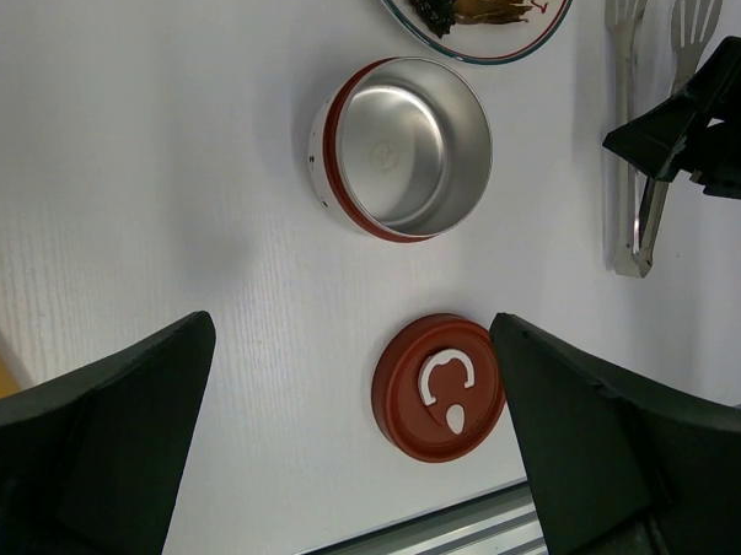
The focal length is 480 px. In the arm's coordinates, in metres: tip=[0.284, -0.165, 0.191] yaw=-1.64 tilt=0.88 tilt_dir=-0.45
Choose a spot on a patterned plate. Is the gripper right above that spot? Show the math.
Patterned plate: at (476, 44)
Spot straight below the gripper: (245, 274)
Error right in the picture ≈ 0.165 m
Error up in the picture ≈ 0.169 m
Picture right, in the arm's axes = (cos(yaw), sin(yaw)) = (cos(-1.64), sin(-1.64)) = (-0.069, -0.998)
Picture up, in the arm's axes = (-sin(yaw), cos(yaw)) = (0.998, -0.069)
Move = error right × picture right + error up × picture up = 0.165 × (-0.069, -0.998) + 0.169 × (0.998, -0.069) = (0.157, -0.176) m
Target = tip + move = (0.284, -0.165) + (0.157, -0.176) = (0.441, -0.341) m
Length of the move = √(0.157² + (-0.176)²) = 0.236 m
Lined up (within 0.02 m)? 0.236 ≥ 0.02, so no
